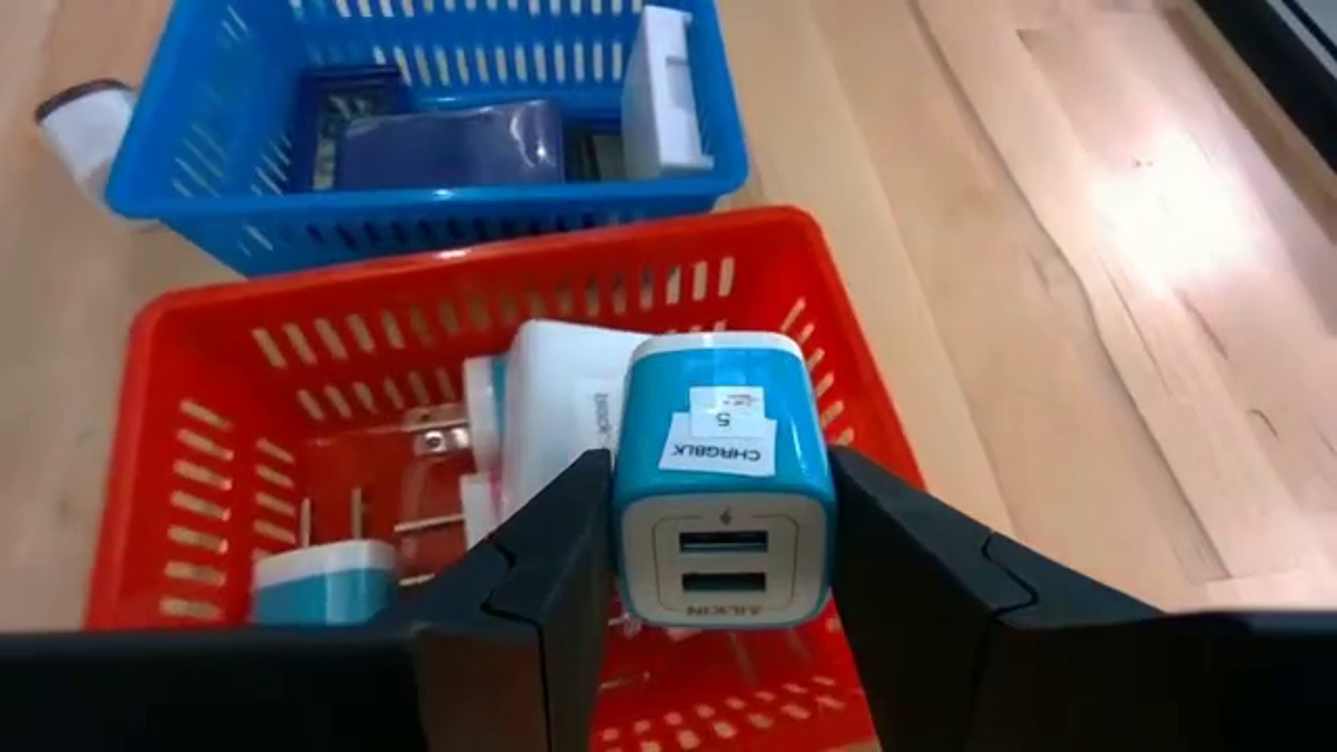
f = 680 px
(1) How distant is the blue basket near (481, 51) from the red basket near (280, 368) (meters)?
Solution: ~0.14 m
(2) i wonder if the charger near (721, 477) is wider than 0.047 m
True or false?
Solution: false
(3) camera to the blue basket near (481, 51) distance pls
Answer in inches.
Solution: About 9 in from the camera.
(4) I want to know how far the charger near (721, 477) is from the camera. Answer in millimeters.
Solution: 89 mm from the camera.
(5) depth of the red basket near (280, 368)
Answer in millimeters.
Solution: Close to 168 mm.
